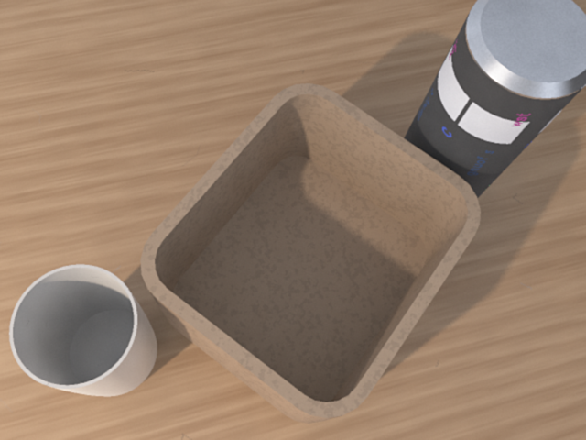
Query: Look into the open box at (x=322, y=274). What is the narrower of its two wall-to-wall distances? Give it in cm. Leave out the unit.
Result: 10.0
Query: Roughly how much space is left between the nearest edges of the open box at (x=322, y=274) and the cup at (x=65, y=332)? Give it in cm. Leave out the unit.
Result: 0.7
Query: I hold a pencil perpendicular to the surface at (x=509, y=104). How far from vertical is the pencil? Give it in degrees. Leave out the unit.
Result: 90
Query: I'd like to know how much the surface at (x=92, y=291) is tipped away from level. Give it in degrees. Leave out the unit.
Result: 88
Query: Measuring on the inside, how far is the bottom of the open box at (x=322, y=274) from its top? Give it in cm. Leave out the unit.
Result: 6.6
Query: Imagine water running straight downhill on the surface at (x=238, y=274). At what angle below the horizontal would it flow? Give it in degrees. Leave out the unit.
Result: 0
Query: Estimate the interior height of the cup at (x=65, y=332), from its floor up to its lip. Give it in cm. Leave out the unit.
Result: 7.2
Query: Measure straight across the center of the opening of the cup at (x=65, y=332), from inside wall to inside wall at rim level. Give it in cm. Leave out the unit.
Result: 4.6
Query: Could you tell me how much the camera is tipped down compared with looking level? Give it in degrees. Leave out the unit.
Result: 69
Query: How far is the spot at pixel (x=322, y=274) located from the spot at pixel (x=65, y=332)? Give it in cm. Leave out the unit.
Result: 13.3
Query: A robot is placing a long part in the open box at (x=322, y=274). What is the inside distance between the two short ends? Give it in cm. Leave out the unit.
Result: 11.5
